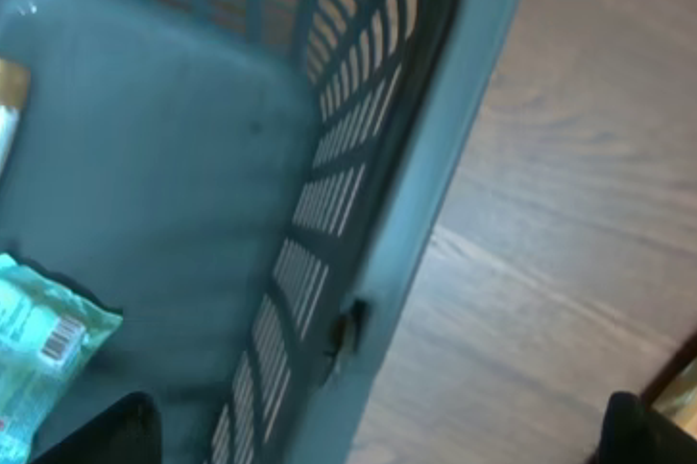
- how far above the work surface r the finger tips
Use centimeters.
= 35.2
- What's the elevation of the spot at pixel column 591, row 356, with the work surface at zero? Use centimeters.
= 0.0
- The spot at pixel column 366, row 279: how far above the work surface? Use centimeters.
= 28.3
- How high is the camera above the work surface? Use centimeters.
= 44.8
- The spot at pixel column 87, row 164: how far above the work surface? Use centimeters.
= 3.1
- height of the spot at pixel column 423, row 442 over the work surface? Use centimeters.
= 0.0
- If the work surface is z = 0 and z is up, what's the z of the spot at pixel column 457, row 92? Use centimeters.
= 28.3
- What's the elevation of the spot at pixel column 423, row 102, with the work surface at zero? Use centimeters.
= 28.1
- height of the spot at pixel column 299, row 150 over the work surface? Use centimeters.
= 3.2
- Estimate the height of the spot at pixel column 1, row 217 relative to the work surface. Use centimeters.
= 3.3
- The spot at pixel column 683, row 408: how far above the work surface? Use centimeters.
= 3.4
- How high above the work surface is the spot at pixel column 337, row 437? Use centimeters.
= 27.8
